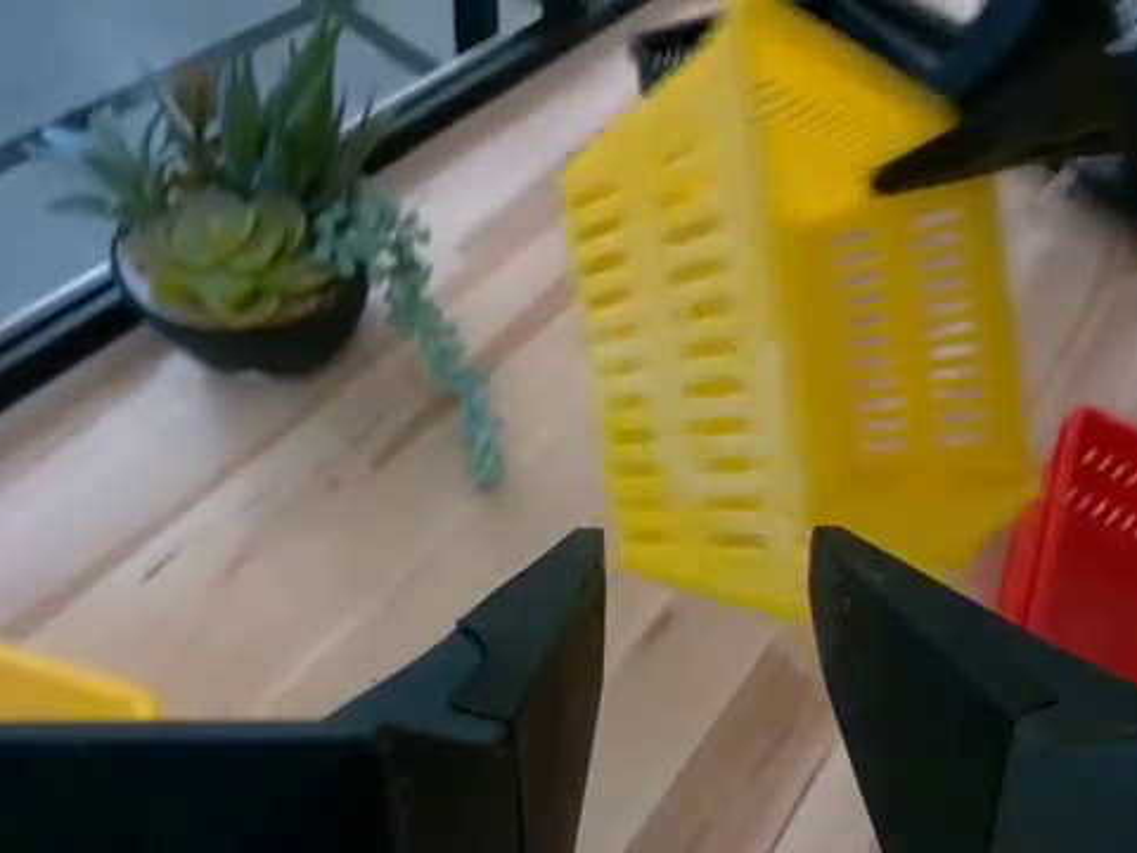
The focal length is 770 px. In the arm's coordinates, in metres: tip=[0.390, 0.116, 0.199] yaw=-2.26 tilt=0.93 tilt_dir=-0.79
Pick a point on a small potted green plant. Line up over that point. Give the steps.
Small potted green plant: pixel (259, 240)
Where the gripper would land: (606, 788)
Error right in the image: about -0.147 m
Error up in the image: about 0.180 m
Image right, in the arm's axes = (cos(yaw), sin(yaw)) = (cos(-2.26), sin(-2.26)) = (-0.636, -0.772)
Image up, in the arm's axes = (-sin(yaw), cos(yaw)) = (0.772, -0.636)
Move = error right * image right + error up * image up = -0.147 * (-0.636, -0.772) + 0.180 * (0.772, -0.636) = (0.232, -0.001) m
New position = tip + move = (0.390, 0.116) + (0.232, -0.001) = (0.622, 0.115) m
Distance to move = sqrt(0.232^2 + (-0.001)^2) = 0.232 m
Lined up before moving (within 0.02 m)? 0.232 >= 0.02, so no
